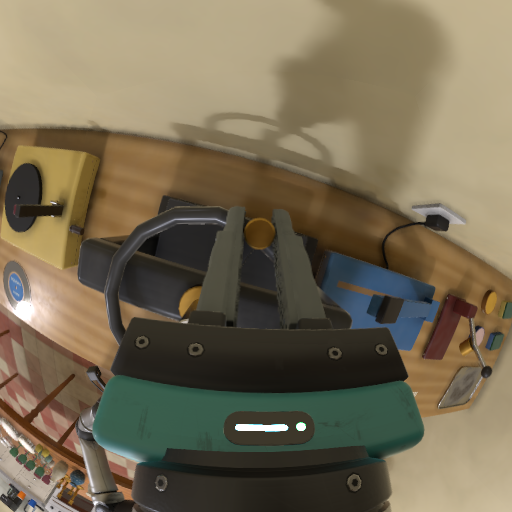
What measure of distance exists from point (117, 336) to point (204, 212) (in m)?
0.14

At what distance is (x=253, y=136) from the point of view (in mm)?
329

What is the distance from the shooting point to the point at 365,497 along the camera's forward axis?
2.1cm

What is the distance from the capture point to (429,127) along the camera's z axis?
0.488 ft

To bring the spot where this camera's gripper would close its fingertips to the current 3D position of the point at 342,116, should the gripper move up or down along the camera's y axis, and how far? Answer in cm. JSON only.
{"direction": "up", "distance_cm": 11.4}

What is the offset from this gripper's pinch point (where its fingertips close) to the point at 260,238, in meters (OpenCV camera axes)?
(0.001, 0.017, -0.033)

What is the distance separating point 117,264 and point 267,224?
13.3cm

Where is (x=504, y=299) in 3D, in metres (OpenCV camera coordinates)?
(0.953, 0.167, 0.528)

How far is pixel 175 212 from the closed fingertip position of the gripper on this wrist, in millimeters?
64

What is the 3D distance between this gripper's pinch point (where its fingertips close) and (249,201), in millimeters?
304

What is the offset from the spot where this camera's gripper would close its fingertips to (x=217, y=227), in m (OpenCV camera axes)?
(-0.065, -0.020, 0.213)

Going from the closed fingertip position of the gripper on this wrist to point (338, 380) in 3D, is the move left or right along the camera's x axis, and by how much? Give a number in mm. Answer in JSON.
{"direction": "right", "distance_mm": 19}

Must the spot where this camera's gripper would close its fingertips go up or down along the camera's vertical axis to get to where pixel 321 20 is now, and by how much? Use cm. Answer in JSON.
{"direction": "up", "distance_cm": 11.6}

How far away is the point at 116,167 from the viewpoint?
1.432ft

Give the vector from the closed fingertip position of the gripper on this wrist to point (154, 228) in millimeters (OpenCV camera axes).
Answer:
(-82, 5, 7)

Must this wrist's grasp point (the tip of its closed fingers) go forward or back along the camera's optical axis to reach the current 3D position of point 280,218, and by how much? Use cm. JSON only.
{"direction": "back", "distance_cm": 1.8}

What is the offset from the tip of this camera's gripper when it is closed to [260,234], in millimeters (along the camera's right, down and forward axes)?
(1, 14, -33)

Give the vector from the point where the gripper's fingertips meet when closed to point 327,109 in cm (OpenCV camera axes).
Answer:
(6.9, -11.9, 2.9)

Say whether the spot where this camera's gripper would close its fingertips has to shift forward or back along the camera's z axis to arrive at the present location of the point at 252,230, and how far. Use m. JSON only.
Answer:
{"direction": "back", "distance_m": 0.033}
